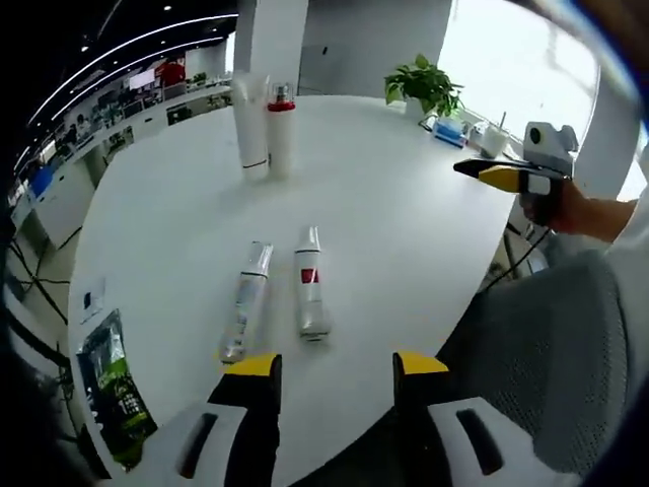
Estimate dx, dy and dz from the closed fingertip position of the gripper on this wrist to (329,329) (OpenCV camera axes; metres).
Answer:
(-0.002, 0.008, 0.043)

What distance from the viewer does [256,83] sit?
212mm

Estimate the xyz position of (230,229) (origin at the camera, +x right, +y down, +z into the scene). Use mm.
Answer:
(-132, -34, 249)

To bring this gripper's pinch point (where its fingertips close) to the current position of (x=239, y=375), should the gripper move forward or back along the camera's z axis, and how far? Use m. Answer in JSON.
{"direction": "back", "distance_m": 0.045}

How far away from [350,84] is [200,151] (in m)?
2.79

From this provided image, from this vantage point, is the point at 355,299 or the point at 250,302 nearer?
the point at 250,302

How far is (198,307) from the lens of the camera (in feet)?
0.58

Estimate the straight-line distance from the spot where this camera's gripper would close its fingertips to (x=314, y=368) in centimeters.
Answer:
5.9

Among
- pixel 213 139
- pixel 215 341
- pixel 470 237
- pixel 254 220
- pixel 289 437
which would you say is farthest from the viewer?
pixel 213 139

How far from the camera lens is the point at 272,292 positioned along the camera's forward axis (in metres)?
0.20

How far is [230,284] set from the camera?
0.20m

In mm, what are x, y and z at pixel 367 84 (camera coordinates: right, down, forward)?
(427, -2202, 2075)

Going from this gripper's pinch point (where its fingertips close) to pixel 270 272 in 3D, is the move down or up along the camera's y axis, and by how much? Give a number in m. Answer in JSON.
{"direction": "up", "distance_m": 0.034}

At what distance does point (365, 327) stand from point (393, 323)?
29 millimetres

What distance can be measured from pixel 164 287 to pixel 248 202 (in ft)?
0.55

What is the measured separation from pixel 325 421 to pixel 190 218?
0.974 ft

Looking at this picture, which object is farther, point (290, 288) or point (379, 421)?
point (290, 288)

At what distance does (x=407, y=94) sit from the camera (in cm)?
78.3

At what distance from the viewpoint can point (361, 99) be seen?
1.06m

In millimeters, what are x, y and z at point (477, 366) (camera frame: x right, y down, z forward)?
(146, 113, 162)

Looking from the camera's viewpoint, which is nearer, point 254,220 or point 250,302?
point 250,302

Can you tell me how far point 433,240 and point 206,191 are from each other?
0.36 metres

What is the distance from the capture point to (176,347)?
0.484 ft

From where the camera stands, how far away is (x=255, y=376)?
8.0cm

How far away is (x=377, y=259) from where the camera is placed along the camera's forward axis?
24.7cm

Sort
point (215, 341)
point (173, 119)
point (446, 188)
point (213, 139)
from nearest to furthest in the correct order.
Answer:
point (215, 341)
point (446, 188)
point (213, 139)
point (173, 119)

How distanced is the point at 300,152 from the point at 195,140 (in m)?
0.35
